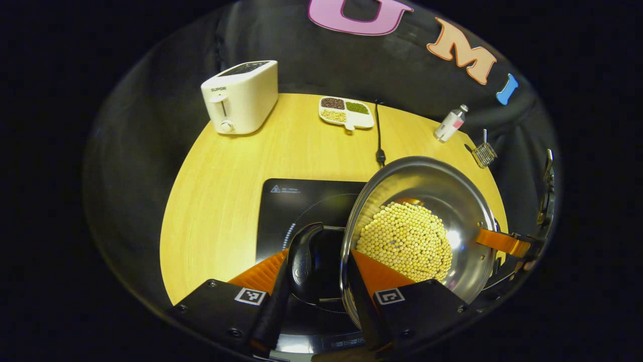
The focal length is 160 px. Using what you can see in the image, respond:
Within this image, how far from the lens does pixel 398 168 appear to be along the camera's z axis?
0.538 feet

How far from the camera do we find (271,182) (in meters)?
0.226

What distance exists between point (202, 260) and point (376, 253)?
26.3 cm

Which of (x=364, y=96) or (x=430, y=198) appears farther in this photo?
(x=364, y=96)

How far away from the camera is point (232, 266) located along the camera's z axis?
7.40 inches

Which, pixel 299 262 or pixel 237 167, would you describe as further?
pixel 237 167

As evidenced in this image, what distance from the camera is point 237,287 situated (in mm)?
64

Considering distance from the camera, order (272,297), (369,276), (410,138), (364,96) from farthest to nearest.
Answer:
(364,96)
(410,138)
(369,276)
(272,297)

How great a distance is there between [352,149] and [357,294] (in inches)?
12.68

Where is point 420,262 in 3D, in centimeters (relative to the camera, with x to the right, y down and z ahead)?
(13.3, 12.0, 16.2)

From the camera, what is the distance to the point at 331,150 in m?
0.336

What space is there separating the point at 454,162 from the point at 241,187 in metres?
0.629

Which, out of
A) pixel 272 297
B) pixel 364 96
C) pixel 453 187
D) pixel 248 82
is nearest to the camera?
pixel 272 297

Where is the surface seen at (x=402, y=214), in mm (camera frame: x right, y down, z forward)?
(109, 47, 196)

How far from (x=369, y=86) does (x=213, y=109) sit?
510 millimetres

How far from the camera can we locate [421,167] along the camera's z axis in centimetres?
17.3

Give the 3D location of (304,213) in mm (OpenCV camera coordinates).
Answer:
(-23, 45, 211)

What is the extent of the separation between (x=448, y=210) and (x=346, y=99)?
1.527ft

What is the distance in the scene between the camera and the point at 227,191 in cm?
25.3

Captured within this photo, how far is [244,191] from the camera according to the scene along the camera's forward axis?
10.19 inches

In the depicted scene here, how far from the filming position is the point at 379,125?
0.427m

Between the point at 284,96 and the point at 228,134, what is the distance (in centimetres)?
24.8
